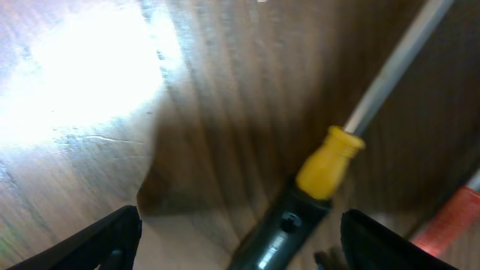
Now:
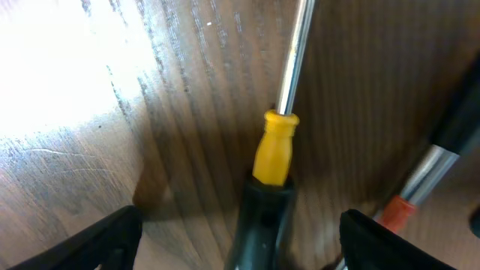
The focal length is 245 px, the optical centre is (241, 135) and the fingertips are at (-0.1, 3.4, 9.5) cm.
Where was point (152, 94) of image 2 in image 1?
[201, 78]
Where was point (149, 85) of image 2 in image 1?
[198, 68]
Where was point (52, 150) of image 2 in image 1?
[105, 137]
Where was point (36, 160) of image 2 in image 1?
[90, 148]
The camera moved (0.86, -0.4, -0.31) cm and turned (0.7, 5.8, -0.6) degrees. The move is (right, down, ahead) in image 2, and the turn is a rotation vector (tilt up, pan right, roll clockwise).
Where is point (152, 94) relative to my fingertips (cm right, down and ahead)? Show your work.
Match in image 1: (201, 78)
Lens distortion: small
With the camera's turn undone = (201, 78) rotated by (-0.7, -5.8, 0.6) degrees = (176, 79)
Shift in x = 176 - 152 = 24 px
Pixels from centre = 176 - 241 = -65 px
Depth = (focal length * move right - pixels from centre * move ahead) / shift = (245 * 0.86 - (-65) * (-0.31)) / 24 = (210.7 - 20.15) / 24 = 190.55 / 24 = 7.9 cm
Right of the camera = (x - centre x) * depth / focal length = (152 - 241) * 7.9 / 245 = -2.9 cm
Down from the camera = (y - centre y) * depth / focal length = (94 - 135) * 7.9 / 245 = -1.3 cm
From the fingertips = (right, down, depth) - fingertips = (-2.9, -1.3, 7.9) - (-0.1, 3.4, 9.5) = (-2.8, -4.7, -1.6) cm
Between the fingers? no
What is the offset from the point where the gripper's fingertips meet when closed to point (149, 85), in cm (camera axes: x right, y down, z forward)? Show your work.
Match in image 1: (198, 68)
Lens distortion: small
With the camera's turn undone = (198, 68) rotated by (-0.7, -5.8, 0.6) degrees = (173, 69)
Shift in x = 173 - 149 = 24 px
Pixels from centre = 173 - 241 = -68 px
Depth = (focal length * move right - pixels from centre * move ahead) / shift = (245 * 0.86 - (-68) * (-0.31)) / 24 = (210.7 - 21.08) / 24 = 189.62 / 24 = 7.9 cm
Right of the camera = (x - centre x) * depth / focal length = (149 - 241) * 7.9 / 245 = -3.0 cm
Down from the camera = (y - centre y) * depth / focal length = (85 - 135) * 7.9 / 245 = -1.6 cm
From the fingertips = (right, down, depth) - fingertips = (-3.0, -1.6, 7.9) - (-0.1, 3.4, 9.5) = (-2.9, -5.0, -1.6) cm
Between the fingers? no
